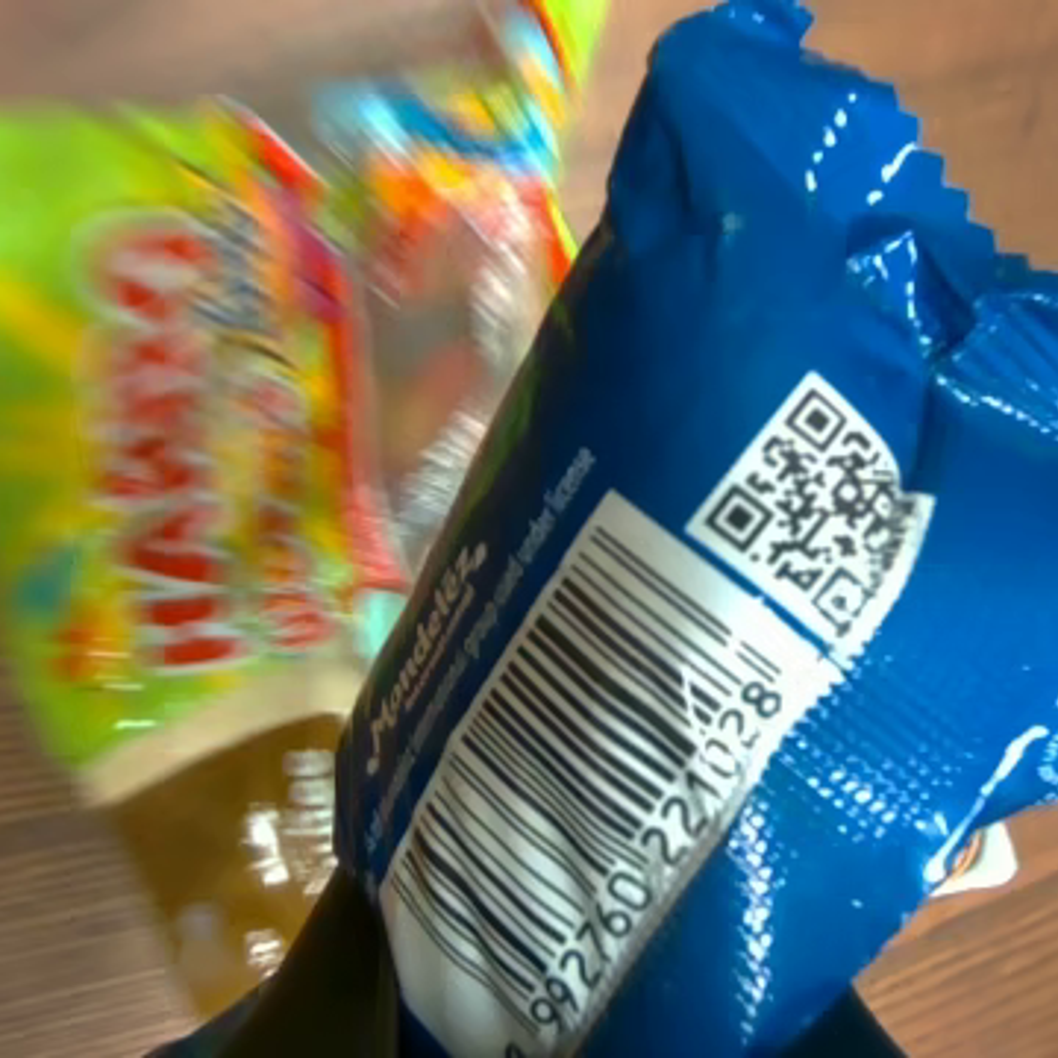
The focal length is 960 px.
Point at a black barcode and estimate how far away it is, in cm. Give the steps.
Position in the image: (653, 680)
Opposite edges: (444, 976), (724, 577)
Size in the image = √((724 - 444)² + (976 - 577)²) = 487 px
Actual size ≈ 3.1 cm
Depth = focal length × actual size / size in the image = 960 × 3.1 / 487 = 6.1 cm
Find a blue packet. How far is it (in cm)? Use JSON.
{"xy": [871, 571], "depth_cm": 5.6}
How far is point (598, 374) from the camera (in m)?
0.063
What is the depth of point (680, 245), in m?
0.061
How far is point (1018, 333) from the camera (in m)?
0.062
